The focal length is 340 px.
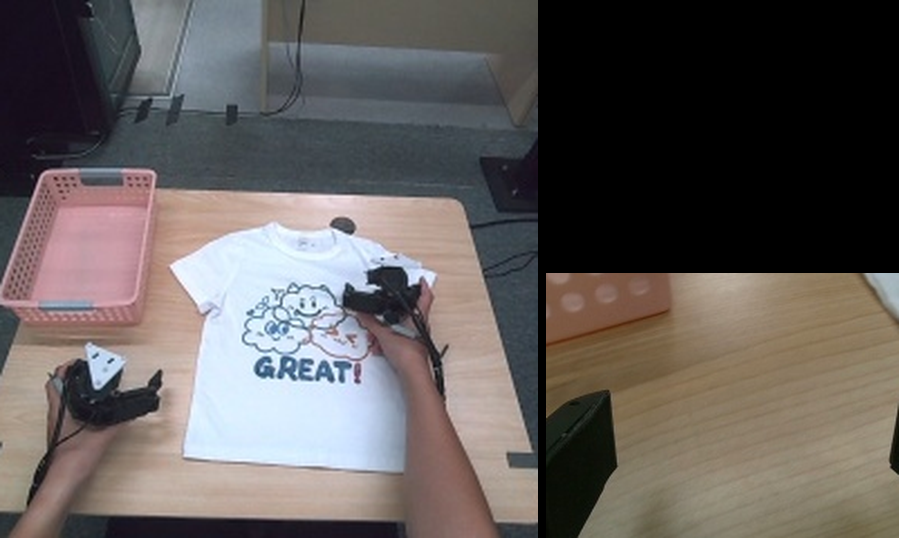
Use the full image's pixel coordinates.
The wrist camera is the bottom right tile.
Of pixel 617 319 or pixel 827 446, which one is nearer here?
pixel 827 446

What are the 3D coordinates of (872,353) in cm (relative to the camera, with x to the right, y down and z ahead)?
(6.8, -2.4, 15.1)

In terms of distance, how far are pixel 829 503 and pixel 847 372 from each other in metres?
0.059

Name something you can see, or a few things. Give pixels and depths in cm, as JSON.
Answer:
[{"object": "basket", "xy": [553, 289], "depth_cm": 13.8}]

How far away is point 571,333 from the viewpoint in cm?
16.0

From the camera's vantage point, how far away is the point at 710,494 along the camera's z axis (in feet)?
0.399

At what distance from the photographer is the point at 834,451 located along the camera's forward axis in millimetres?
127

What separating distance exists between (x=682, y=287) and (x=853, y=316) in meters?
0.092

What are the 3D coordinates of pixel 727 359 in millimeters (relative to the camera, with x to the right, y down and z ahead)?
(2, -21, 153)

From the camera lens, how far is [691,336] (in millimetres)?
162

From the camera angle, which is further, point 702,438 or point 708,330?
point 708,330

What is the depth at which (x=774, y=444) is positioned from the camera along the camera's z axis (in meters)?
0.130

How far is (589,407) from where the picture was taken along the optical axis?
0.266 ft

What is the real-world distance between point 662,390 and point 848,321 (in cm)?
9.7

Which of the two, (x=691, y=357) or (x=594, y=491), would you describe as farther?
(x=691, y=357)

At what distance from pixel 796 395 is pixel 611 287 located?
0.094 metres

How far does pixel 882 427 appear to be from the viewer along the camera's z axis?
5.17 inches

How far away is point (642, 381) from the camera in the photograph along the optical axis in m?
0.150
